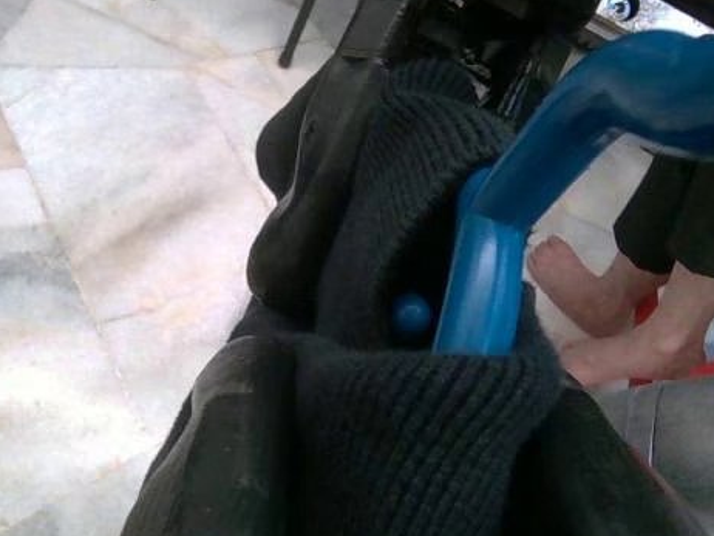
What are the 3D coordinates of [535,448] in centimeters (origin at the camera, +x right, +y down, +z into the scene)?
(1.9, 2.0, 6.7)

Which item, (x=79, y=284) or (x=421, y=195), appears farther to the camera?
(x=79, y=284)

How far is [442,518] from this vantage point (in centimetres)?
6.1

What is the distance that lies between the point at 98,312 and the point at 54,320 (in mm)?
56

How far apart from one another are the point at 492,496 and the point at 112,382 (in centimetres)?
81.5

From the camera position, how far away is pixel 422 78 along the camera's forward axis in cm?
10.6

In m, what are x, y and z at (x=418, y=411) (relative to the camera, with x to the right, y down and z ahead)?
(0.006, 0.014, 0.061)

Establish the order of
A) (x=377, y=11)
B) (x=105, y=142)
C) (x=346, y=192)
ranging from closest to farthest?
(x=346, y=192) < (x=377, y=11) < (x=105, y=142)

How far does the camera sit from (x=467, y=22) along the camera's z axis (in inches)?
5.45

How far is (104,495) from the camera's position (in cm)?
71.9

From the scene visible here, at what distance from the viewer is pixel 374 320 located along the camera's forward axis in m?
0.084

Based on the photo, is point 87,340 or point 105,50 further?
point 105,50

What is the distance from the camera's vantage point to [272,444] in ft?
0.221

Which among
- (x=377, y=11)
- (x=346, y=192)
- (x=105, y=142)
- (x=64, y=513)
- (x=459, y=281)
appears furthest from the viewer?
(x=105, y=142)

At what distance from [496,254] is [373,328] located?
22 millimetres

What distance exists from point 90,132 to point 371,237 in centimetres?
103.8

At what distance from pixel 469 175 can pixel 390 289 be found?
18 mm

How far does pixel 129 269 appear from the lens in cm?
88.9

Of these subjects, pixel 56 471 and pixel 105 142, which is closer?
pixel 56 471

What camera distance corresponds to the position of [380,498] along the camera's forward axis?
61mm

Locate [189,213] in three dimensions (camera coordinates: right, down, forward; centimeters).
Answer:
(-26.1, -8.3, 96.8)

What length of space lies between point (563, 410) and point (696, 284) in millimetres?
835

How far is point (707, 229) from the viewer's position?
737 millimetres
